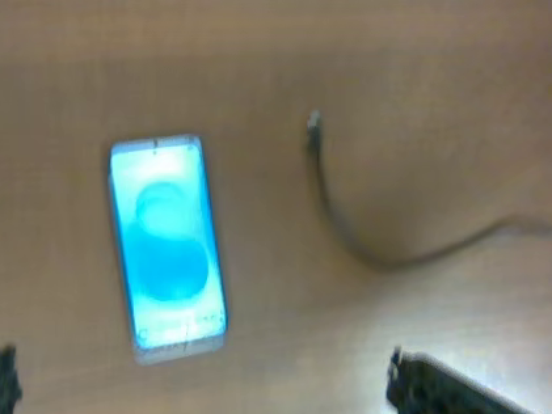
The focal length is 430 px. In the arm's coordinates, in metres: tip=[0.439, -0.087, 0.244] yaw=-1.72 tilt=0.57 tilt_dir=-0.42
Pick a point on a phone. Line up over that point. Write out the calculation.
Phone: pixel (167, 246)
Going straight down, the gripper lands at: (158, 296)
Error right in the picture ≈ 0.006 m
Error up in the picture ≈ 0.039 m
Picture right, in the arm's axes = (cos(yaw), sin(yaw)) = (cos(-1.72), sin(-1.72)) = (-0.149, -0.989)
Picture up, in the arm's axes = (-sin(yaw), cos(yaw)) = (0.989, -0.149)
Move = error right * picture right + error up * picture up = 0.006 * (-0.149, -0.989) + 0.039 * (0.989, -0.149) = (0.038, -0.012) m
Goal = tip + move = (0.439, -0.087) + (0.038, -0.012) = (0.477, -0.099) m
Distance to move = sqrt(0.038^2 + (-0.012)^2) = 0.040 m
Lined up already (within 0.02 m)? 0.040 >= 0.02, so no
